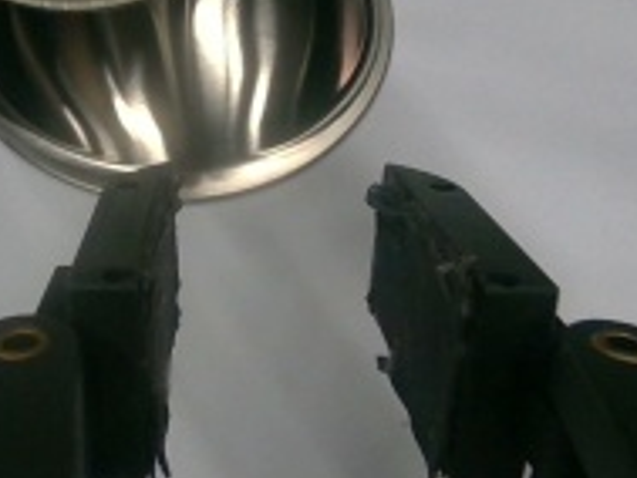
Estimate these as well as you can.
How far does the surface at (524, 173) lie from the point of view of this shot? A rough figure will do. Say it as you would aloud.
two hundred thirty-seven millimetres
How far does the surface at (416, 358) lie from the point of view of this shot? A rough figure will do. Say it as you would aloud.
ninety-four millimetres
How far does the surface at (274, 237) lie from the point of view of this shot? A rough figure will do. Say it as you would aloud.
two hundred fourteen millimetres
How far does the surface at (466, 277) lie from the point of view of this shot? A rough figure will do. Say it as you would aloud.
eighty-three millimetres
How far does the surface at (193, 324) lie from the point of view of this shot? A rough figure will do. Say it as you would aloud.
two hundred millimetres
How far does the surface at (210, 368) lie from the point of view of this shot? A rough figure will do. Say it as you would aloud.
one hundred ninety-six millimetres
